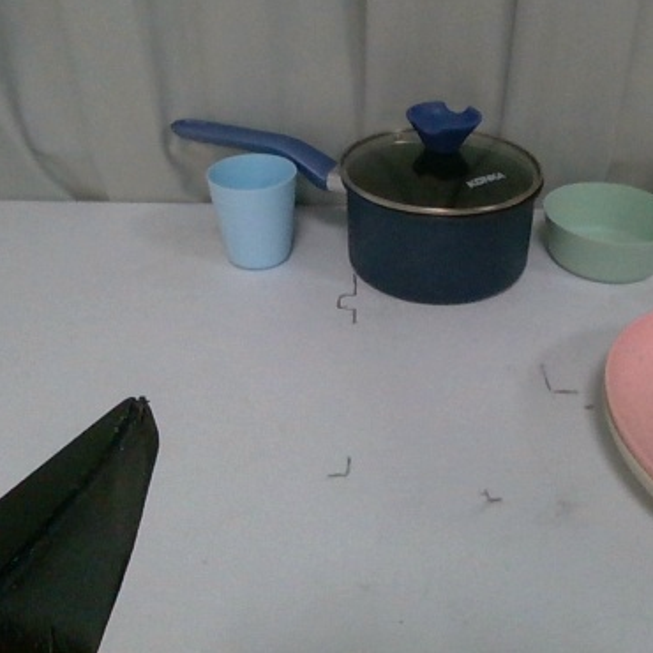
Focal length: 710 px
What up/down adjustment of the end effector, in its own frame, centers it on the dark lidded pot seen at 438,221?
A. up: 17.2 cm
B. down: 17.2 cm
B. down: 17.2 cm
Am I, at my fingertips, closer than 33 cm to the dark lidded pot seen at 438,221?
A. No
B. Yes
A. No
